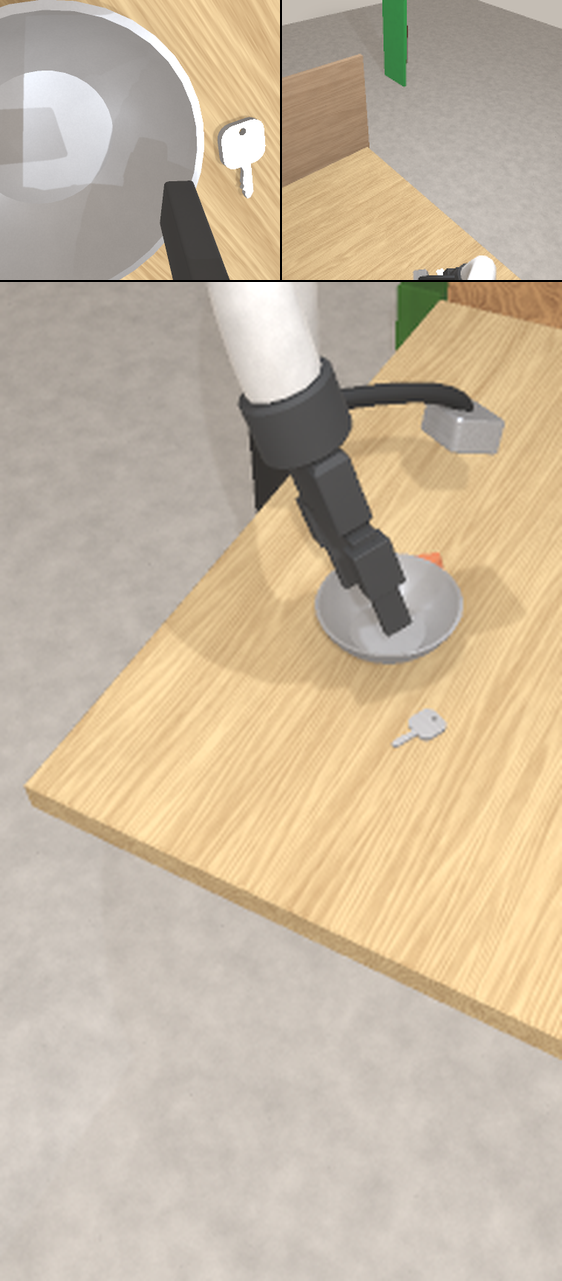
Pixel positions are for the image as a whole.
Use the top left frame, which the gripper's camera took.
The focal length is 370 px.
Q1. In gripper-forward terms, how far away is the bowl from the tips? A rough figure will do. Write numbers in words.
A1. three centimetres

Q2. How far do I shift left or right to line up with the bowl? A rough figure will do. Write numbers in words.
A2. left: one centimetre

